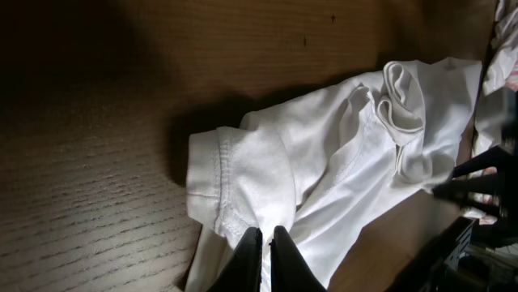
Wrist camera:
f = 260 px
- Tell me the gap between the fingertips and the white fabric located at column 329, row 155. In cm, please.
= 11.6
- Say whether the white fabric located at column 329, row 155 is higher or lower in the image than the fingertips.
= higher
